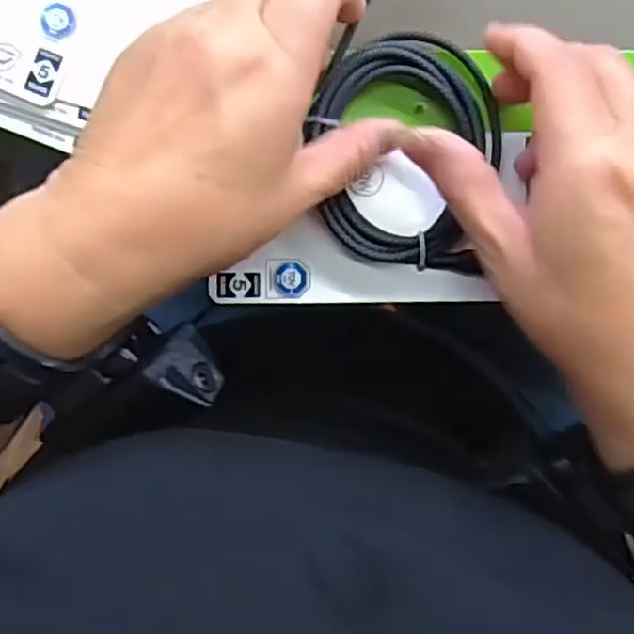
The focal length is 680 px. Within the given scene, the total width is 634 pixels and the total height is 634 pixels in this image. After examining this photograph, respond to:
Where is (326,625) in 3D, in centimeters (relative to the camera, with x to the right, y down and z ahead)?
(0.3, 8.2, 18.5)

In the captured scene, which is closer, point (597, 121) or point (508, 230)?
point (597, 121)

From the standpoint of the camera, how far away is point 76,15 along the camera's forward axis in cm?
26.3

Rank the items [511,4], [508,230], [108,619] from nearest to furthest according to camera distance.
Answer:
1. [108,619]
2. [508,230]
3. [511,4]

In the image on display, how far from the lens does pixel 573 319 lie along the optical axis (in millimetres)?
209

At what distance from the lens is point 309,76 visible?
214mm

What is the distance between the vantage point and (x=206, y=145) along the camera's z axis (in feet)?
0.661

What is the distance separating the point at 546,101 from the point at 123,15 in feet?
0.536

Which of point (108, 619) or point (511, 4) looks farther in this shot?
point (511, 4)

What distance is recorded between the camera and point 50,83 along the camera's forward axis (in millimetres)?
266

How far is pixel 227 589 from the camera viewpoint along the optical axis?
185mm

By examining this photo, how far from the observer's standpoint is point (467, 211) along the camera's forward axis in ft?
0.755

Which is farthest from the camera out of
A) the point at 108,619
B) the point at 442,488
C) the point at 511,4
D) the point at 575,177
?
the point at 511,4

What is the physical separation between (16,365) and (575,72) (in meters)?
0.195

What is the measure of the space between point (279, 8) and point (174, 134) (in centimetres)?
5.2

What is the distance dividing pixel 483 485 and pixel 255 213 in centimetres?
13.4

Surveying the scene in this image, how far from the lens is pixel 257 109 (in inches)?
8.02

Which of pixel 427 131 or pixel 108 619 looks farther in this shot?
pixel 427 131

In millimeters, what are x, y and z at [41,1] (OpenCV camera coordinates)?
(-105, -121, 263)

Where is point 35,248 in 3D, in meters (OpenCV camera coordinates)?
(-0.082, -0.020, 0.204)

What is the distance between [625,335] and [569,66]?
0.087m

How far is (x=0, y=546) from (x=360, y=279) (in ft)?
0.494

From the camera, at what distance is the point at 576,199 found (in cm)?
19.9
